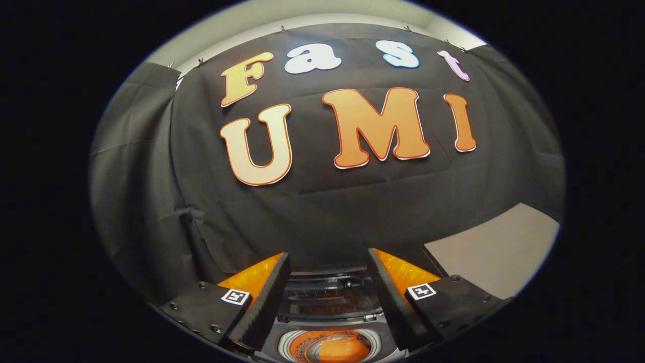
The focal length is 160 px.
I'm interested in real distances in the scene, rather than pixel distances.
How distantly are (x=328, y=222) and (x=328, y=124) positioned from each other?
42.7cm

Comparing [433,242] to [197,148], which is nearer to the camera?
[433,242]

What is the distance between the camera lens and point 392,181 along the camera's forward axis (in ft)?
1.933

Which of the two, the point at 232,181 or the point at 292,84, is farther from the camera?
the point at 232,181

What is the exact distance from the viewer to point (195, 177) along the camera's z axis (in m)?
0.624

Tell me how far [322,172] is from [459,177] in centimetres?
62.4

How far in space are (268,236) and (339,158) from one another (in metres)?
0.493

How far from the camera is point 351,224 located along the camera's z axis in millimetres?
630

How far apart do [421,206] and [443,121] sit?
45.0 centimetres

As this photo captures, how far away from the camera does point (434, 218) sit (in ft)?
1.983

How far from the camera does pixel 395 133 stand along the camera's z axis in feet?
1.817

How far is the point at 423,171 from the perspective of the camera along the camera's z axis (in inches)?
22.66

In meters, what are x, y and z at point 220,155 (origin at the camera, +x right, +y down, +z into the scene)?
(-0.480, -0.172, 0.621)

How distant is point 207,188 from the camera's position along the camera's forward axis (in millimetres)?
640

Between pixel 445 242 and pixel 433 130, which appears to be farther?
pixel 433 130

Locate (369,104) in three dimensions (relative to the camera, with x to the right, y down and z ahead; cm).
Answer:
(16.2, -36.8, 54.0)

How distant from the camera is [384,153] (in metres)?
0.570
